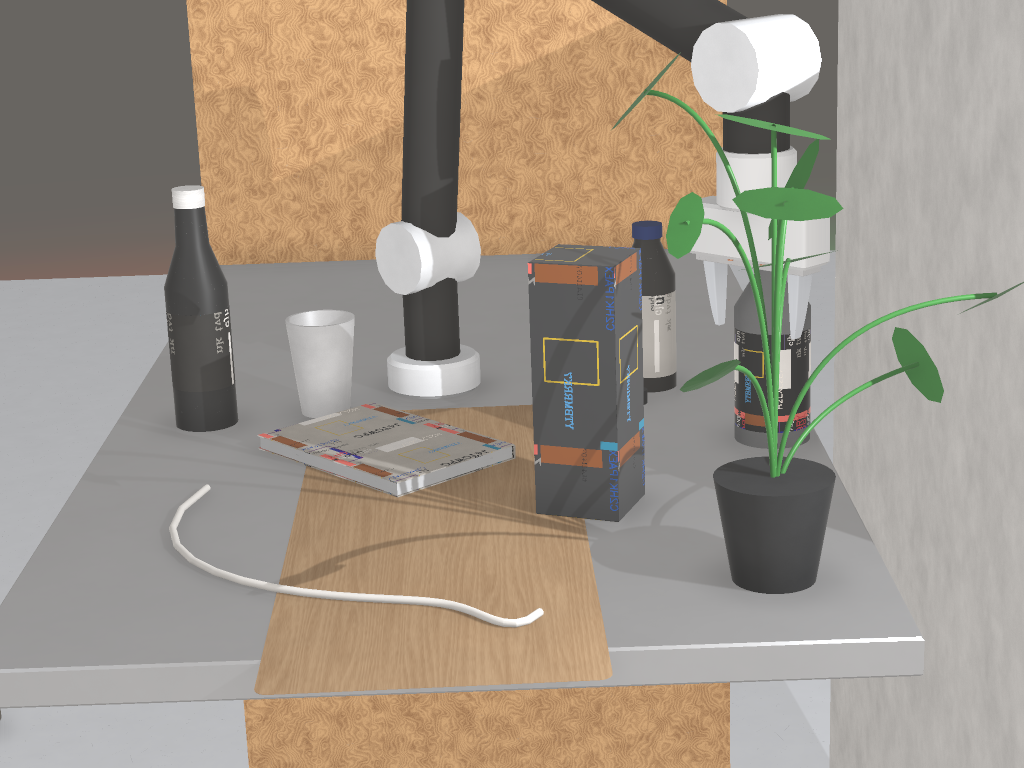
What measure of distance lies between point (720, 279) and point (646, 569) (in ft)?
0.973

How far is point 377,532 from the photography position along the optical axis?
5.139ft

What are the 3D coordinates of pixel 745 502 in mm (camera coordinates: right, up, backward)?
(168, -85, -1390)

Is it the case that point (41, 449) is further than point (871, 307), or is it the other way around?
point (41, 449)

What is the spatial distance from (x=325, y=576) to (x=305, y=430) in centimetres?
33.6

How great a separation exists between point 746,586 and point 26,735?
6.278 feet

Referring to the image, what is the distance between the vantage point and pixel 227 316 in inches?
72.38

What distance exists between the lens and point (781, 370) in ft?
5.630

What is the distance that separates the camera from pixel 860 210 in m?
2.382

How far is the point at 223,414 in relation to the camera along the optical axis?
1.850 m

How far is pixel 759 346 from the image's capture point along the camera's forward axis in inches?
67.46

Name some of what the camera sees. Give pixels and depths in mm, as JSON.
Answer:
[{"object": "bottle", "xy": [656, 308], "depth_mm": 1897}]

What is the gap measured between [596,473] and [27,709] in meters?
1.842

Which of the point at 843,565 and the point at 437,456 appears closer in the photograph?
the point at 843,565

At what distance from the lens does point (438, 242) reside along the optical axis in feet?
6.209

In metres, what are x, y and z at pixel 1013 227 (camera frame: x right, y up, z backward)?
(0.431, 0.135, -1.656)

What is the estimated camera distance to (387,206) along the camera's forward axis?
2536 mm

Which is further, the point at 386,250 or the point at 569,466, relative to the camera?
the point at 386,250
